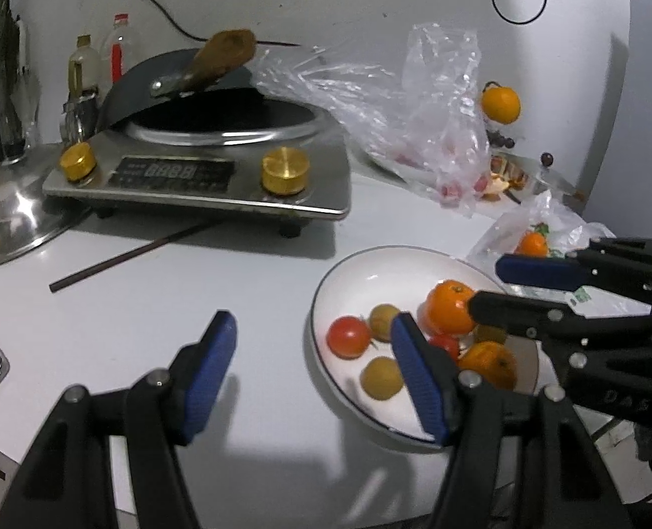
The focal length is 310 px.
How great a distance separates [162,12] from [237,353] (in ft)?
2.30

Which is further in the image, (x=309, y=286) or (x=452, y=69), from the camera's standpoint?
(x=452, y=69)

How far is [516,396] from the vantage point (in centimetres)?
7.2

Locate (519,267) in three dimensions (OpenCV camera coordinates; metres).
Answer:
(0.112, 0.004, 0.151)

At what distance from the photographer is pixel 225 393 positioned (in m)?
0.17

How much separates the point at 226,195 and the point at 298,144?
0.373ft

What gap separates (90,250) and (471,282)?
14.68 inches

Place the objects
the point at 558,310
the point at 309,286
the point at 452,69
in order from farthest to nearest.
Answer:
the point at 452,69 → the point at 309,286 → the point at 558,310

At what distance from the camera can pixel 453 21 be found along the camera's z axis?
1.631 feet

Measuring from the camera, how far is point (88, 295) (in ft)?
0.68

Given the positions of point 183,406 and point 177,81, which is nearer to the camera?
point 183,406

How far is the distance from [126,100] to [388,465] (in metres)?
0.48

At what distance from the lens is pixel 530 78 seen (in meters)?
0.58

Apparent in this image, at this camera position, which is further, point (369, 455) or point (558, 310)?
point (369, 455)

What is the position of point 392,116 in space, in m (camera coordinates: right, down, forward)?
(0.106, -0.229, 0.430)

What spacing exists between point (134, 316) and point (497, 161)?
67.0 centimetres

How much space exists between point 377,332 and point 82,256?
28.7 centimetres

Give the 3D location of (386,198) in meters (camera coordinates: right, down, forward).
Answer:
(0.086, -0.091, 0.416)

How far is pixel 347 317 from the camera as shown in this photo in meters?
0.20

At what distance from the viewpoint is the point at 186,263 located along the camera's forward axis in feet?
0.85

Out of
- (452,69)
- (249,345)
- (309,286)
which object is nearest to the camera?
(249,345)

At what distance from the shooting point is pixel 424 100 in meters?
0.35

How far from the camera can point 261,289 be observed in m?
0.25
